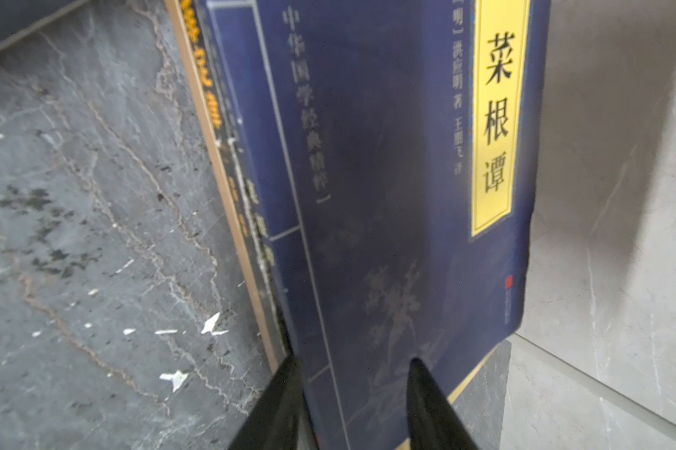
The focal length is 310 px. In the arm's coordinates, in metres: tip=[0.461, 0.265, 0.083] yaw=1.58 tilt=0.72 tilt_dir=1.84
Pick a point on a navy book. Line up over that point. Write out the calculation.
Navy book: at (366, 35)
Going straight down, the gripper lands at: (329, 351)
Offset right in the picture: about 0.013 m
Offset up in the picture: about 0.091 m
Picture right, in the arm's axes = (cos(yaw), sin(yaw)) = (cos(1.58), sin(1.58)) = (-0.009, 1.000)
Picture up, in the arm's axes = (-sin(yaw), cos(yaw)) = (-1.000, -0.009)
Move = offset right * picture right + offset up * picture up = 0.013 * (-0.009, 1.000) + 0.091 * (-1.000, -0.009) = (-0.091, 0.012) m
New position = tip + move = (0.461, 0.265) + (-0.091, 0.012) = (0.370, 0.277) m
Distance to move = sqrt((-0.091)^2 + 0.012^2) = 0.092 m
Lined up before the move (within 0.02 m)? 0.092 >= 0.02, so no
